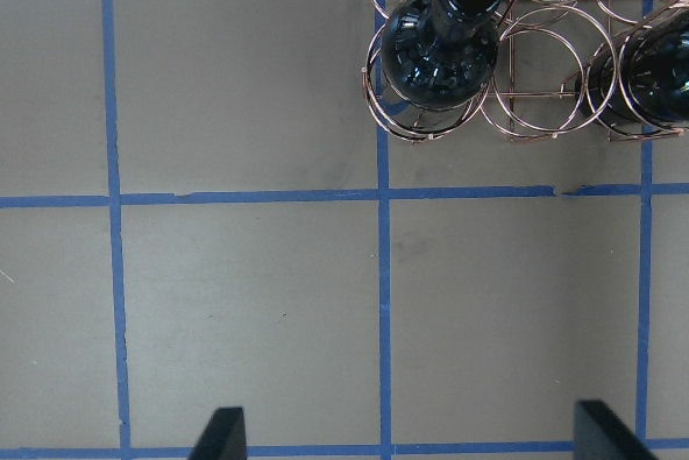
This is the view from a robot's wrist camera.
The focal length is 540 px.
- From fingertips to the bottles, what's the distance, in mm? Number only.
= 204
